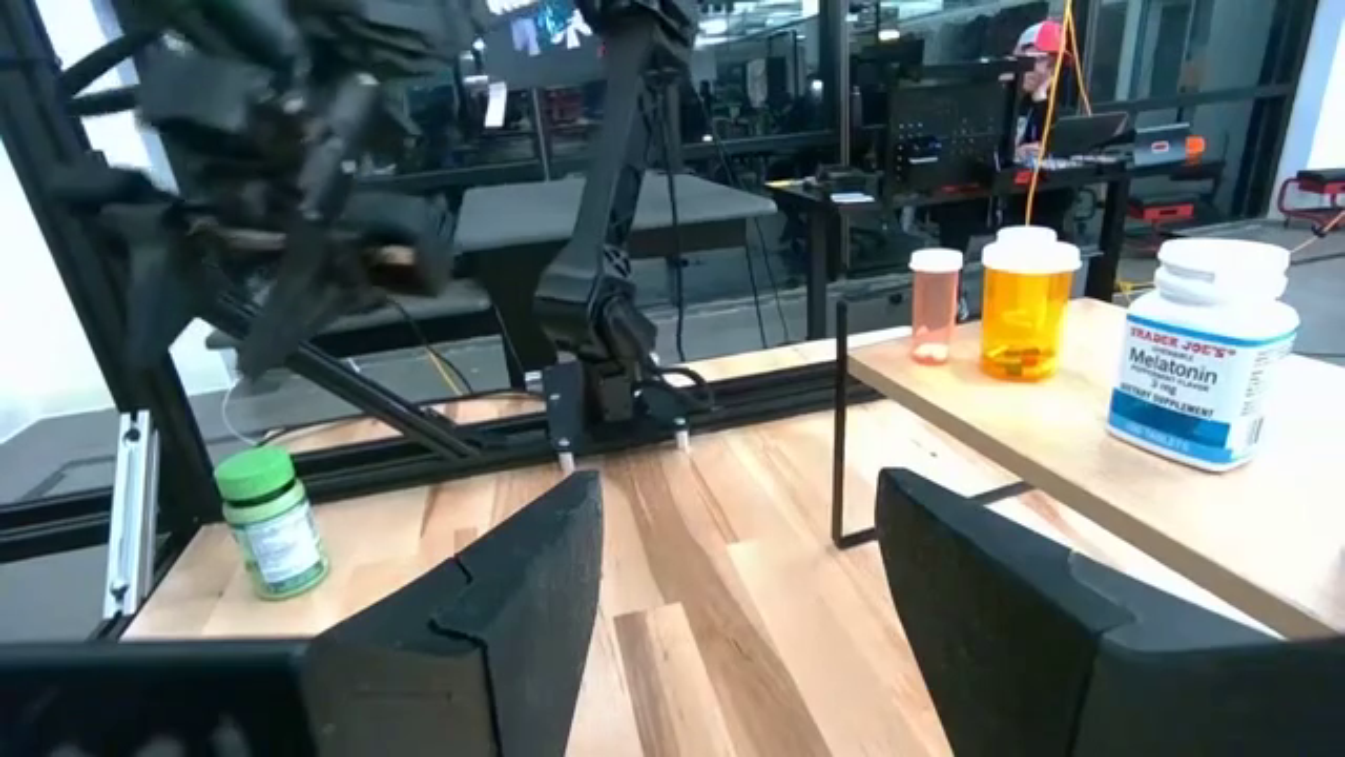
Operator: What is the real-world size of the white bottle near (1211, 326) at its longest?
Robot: About 9 cm
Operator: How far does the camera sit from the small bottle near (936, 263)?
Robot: About 36 cm
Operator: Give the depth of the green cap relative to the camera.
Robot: About 44 cm
